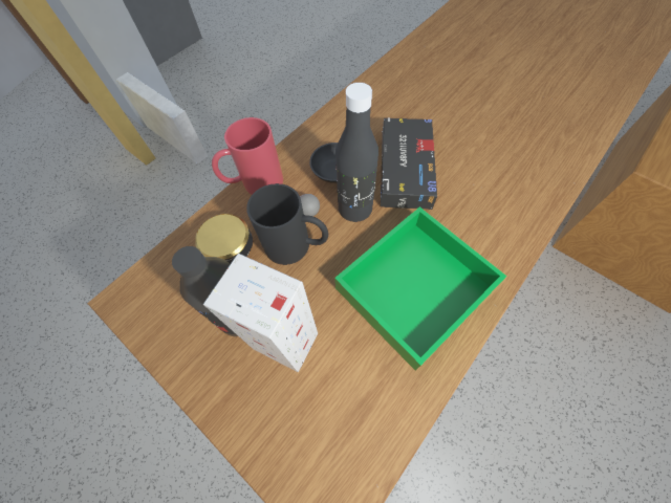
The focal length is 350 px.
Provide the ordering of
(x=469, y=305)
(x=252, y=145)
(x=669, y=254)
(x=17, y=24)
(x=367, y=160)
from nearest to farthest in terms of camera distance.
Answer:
1. (x=367, y=160)
2. (x=469, y=305)
3. (x=252, y=145)
4. (x=669, y=254)
5. (x=17, y=24)

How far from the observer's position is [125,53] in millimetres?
1574

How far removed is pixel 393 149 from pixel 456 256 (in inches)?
8.60

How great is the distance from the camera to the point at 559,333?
1.273m

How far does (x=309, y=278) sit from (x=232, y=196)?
0.715 ft

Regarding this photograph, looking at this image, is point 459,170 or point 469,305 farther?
point 459,170

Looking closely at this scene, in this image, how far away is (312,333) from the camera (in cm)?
46.8

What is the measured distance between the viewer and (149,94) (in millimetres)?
1543

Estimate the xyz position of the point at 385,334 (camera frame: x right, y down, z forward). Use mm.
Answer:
(68, 115, 475)

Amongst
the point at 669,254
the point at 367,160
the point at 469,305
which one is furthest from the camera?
the point at 669,254

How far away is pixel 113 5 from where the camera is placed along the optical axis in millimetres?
1439

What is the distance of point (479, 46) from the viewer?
801 mm

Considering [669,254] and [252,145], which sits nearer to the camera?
[252,145]

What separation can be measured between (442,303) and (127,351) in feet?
4.130

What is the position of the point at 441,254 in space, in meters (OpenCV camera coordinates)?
(0.170, 0.004, 0.550)

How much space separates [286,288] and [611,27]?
1.025 m

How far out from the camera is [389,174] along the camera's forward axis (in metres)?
0.584

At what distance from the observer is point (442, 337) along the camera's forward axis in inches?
17.68

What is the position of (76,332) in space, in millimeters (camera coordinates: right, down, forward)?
(-1004, 314, 1336)

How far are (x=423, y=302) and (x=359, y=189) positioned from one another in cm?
19.3

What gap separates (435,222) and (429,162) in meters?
0.124

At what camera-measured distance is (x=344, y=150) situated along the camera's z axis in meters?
0.458

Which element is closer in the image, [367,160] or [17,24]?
[367,160]
